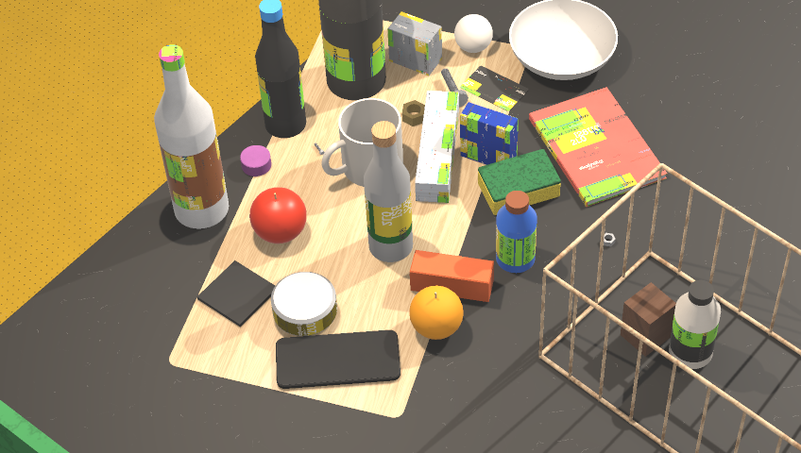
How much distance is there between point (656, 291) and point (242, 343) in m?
0.536

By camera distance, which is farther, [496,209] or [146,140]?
[146,140]

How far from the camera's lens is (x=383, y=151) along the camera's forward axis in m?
2.094

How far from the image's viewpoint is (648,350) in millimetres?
2129

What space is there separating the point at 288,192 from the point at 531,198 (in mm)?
332

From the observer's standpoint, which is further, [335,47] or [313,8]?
[313,8]

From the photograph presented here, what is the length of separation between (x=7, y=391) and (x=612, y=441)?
0.769 m

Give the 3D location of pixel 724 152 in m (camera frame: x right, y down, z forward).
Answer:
(0.454, -0.104, 2.348)

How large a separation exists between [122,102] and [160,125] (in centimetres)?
129.3

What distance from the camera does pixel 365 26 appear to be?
2.328m

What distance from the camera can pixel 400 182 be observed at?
2.135 m

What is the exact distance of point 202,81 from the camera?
344.5 cm

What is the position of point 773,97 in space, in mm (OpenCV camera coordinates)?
(537, -186, 2411)

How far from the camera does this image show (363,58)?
2.373 m

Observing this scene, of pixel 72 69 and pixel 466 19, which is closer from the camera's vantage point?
pixel 466 19

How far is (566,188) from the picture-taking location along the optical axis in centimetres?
231.7

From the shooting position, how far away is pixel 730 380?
2108 mm
